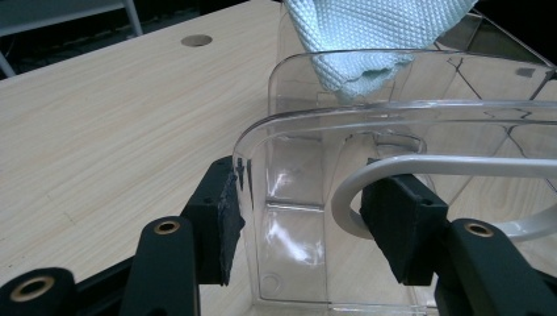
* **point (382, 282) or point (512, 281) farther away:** Point (382, 282).
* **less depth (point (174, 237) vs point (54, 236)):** Point (174, 237).
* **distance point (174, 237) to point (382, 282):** 161 millimeters.
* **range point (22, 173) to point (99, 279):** 266 millimeters.
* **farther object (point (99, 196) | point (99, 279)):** Point (99, 196).
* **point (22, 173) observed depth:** 250 millimeters.
